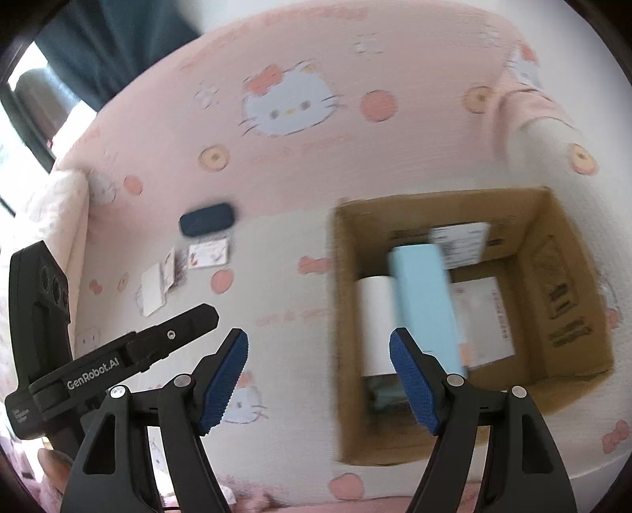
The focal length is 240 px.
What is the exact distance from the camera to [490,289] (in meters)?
0.330

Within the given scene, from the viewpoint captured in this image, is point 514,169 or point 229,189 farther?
point 229,189

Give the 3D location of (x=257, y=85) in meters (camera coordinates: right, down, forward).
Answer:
(-0.111, -0.333, 0.344)

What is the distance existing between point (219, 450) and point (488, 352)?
0.476 m

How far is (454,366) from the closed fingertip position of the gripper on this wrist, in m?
0.150

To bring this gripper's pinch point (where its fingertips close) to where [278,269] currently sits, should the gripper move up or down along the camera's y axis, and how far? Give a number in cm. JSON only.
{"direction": "up", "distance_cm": 3.0}

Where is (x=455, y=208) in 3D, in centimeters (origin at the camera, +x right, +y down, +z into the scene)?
(15.6, -6.6, 23.8)

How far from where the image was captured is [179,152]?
43.6 cm

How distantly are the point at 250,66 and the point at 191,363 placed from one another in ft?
1.880

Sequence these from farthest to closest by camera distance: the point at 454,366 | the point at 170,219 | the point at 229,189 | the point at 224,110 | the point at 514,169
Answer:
the point at 170,219, the point at 229,189, the point at 224,110, the point at 514,169, the point at 454,366

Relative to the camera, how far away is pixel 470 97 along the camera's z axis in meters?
0.325

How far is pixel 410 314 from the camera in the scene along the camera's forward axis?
0.218 metres

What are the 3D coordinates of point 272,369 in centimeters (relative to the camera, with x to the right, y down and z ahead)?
(-7.5, 17.2, 37.3)

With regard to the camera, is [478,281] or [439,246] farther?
[478,281]

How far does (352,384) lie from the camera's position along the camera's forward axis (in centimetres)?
18.6

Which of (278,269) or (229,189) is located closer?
(278,269)

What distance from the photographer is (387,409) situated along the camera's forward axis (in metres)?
0.255

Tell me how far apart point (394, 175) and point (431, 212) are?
261mm

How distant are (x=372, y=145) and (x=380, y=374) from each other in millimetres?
415

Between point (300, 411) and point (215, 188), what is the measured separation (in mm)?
494

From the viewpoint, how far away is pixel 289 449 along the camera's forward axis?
0.978ft

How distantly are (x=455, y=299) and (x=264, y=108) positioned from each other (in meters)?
0.479

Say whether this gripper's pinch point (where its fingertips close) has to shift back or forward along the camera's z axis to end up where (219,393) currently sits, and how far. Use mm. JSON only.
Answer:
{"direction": "back", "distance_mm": 53}

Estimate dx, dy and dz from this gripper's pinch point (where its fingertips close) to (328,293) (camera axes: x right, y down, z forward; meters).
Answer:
(0.017, 0.011, 0.289)

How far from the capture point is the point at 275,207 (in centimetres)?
52.7

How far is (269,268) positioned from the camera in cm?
46.9

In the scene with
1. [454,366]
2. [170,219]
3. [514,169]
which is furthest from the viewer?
[170,219]
